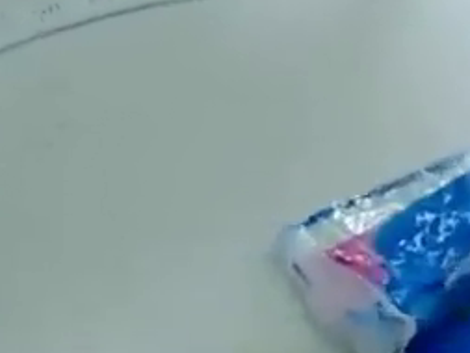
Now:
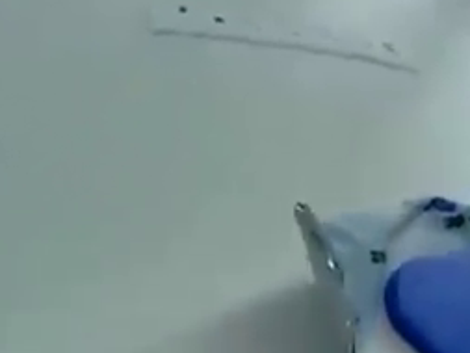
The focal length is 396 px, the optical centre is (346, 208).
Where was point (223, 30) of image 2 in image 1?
out of view
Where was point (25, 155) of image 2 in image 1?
out of view
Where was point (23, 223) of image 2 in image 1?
out of view
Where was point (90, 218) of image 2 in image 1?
out of view
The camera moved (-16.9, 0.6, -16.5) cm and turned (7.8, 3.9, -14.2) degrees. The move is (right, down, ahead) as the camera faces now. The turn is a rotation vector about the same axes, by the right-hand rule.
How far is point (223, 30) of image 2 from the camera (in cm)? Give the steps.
Same point in image 1: out of view, so can't triangulate
Estimated depth ~ 29.9 cm
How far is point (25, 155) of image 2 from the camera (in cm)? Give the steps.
Same point in image 1: out of view, so can't triangulate
Estimated depth ~ 15.7 cm
